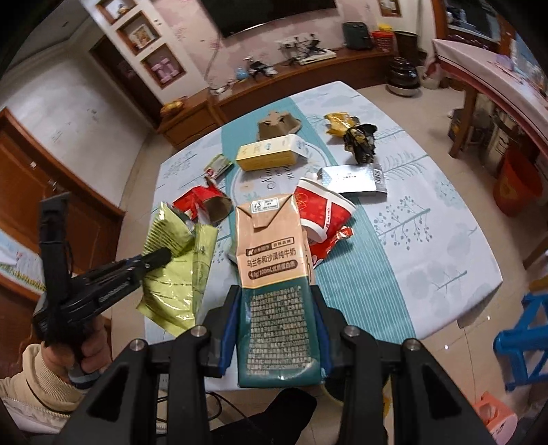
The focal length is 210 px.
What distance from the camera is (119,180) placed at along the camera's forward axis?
6.764ft

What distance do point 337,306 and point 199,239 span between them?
193 millimetres

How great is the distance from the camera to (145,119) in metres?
2.723

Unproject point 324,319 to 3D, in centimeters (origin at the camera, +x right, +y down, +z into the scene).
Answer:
(2.2, 4.2, 8.3)

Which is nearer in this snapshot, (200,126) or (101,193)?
(200,126)

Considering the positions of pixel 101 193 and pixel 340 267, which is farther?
pixel 101 193

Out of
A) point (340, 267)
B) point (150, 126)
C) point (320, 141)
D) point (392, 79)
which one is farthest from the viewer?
point (150, 126)

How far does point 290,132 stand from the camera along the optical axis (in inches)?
17.73

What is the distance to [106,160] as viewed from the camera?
187.0cm

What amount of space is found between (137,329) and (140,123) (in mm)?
3013

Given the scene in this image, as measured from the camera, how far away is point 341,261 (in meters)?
0.283

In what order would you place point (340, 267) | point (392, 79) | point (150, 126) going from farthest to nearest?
point (150, 126), point (392, 79), point (340, 267)

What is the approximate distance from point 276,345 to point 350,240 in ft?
0.787

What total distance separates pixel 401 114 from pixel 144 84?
3.318m

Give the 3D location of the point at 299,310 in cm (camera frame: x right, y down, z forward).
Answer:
(1.2, 4.0, 9.0)

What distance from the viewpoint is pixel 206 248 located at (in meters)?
0.221

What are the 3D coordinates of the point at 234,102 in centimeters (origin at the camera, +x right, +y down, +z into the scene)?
(-32.2, -98.7, 151.6)

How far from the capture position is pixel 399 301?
22.8cm

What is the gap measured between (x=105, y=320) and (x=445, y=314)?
2077mm

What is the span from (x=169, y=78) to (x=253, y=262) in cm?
208.5

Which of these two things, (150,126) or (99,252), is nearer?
(99,252)

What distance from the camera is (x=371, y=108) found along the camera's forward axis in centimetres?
42.0

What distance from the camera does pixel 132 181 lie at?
7.180ft
